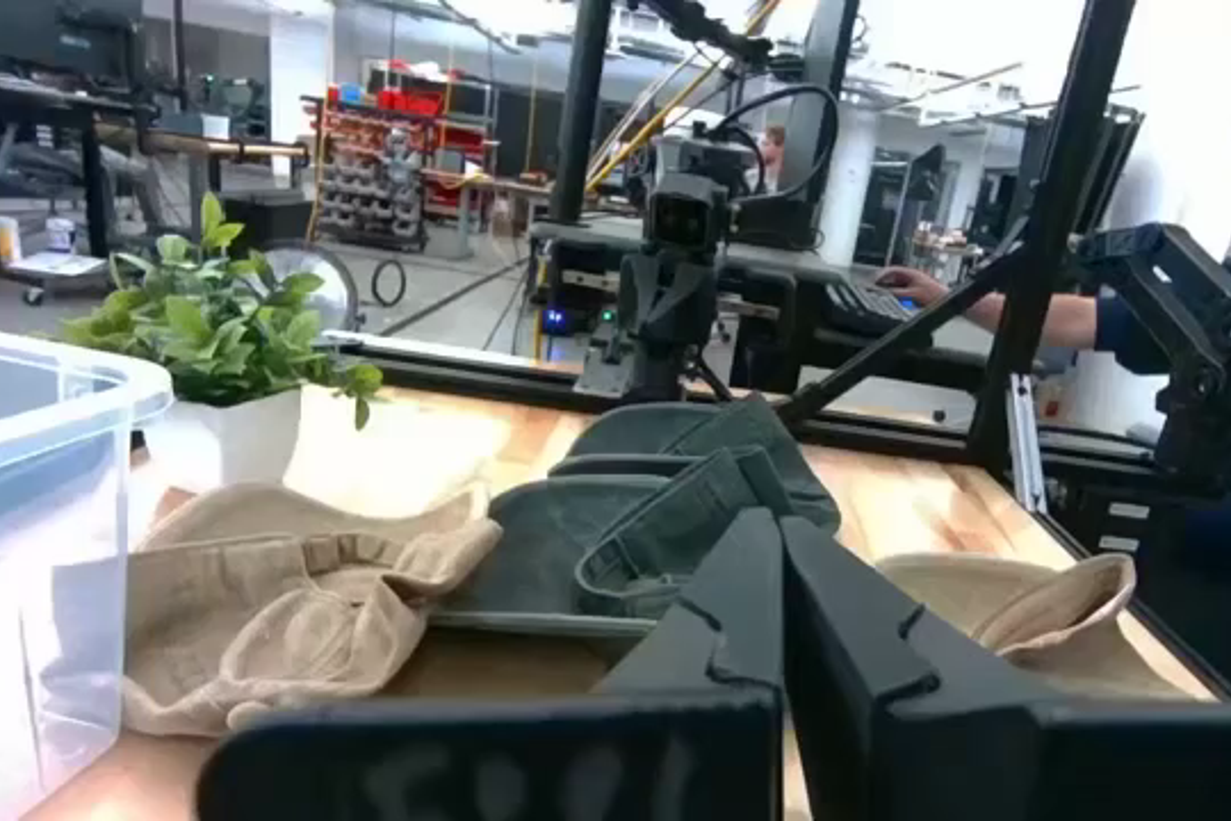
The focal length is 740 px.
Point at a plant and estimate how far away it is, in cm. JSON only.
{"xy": [213, 318], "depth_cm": 42.4}
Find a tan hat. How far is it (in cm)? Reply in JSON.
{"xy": [308, 568], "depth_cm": 36.6}
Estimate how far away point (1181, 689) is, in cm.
39.2
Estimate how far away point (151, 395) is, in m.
0.22
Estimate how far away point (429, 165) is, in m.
3.59
